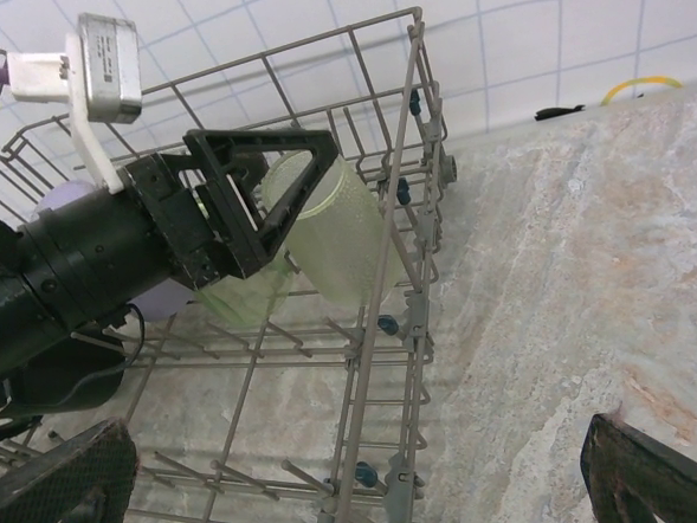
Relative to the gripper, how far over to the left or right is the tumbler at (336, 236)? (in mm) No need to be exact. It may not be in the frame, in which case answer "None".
Left 12mm.
